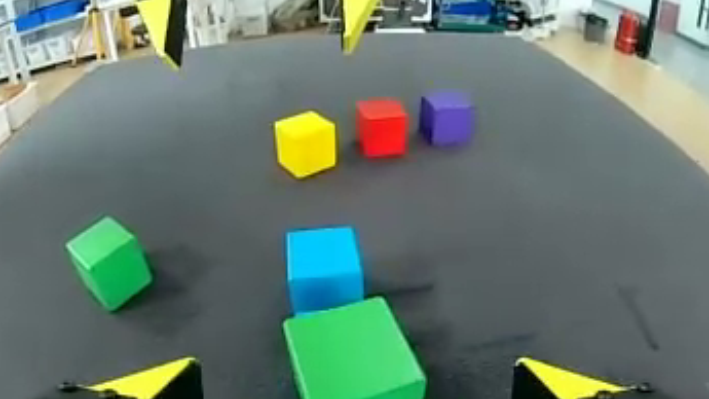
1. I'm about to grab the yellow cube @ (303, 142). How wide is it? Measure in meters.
0.042 m
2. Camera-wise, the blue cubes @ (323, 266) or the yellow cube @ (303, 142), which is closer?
the blue cubes
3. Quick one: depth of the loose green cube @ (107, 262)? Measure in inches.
6.9 in
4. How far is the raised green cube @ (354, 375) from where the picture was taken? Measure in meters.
0.100 m
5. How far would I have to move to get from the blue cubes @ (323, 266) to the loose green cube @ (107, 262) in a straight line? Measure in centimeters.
10.5 cm
